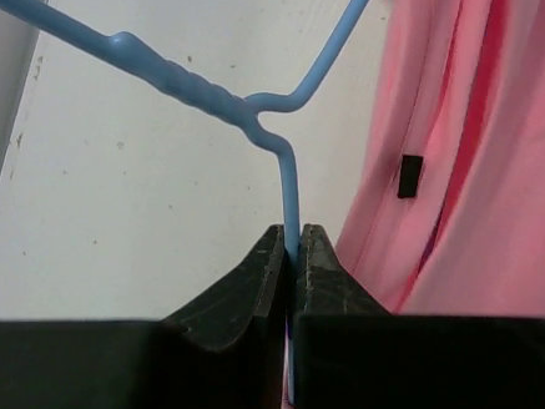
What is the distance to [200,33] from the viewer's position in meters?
0.42

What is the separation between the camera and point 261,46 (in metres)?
0.39

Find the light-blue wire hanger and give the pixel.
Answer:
(177, 82)

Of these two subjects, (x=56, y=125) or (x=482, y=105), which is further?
(x=56, y=125)

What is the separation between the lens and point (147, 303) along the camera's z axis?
45.3 cm

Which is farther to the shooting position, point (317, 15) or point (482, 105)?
point (317, 15)

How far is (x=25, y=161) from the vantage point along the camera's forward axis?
53.6 centimetres

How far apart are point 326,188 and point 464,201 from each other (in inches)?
4.77

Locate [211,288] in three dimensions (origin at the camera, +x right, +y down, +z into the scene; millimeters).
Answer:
(-12, 16, 97)

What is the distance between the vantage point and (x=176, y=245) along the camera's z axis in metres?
0.43

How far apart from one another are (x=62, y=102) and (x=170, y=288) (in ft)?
0.74

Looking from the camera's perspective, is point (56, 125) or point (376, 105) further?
point (56, 125)

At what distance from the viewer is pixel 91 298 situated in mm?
489

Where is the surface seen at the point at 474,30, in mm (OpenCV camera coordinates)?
(111, -96, 256)

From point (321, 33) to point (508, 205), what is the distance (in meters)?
0.19

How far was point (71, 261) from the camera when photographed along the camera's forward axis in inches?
19.80

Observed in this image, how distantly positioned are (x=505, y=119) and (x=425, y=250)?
85 millimetres

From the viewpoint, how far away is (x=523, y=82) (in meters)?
0.26
